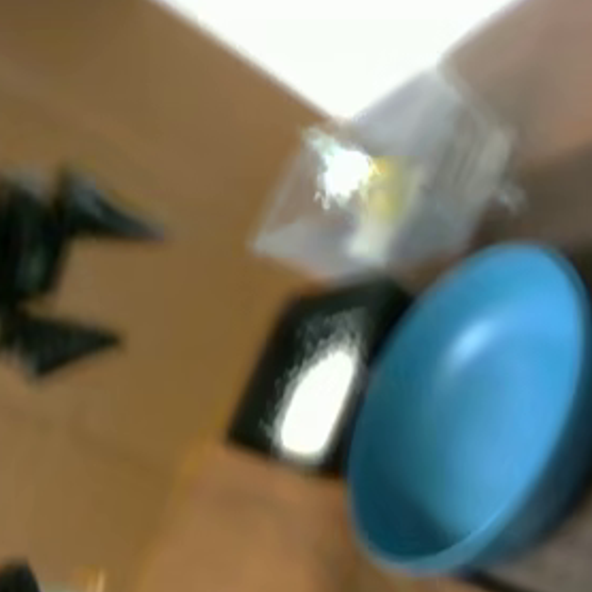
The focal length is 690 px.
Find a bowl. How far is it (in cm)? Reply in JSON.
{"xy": [484, 409], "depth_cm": 44.6}
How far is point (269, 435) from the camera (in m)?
0.756
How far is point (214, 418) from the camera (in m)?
1.057
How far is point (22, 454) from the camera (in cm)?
96.4
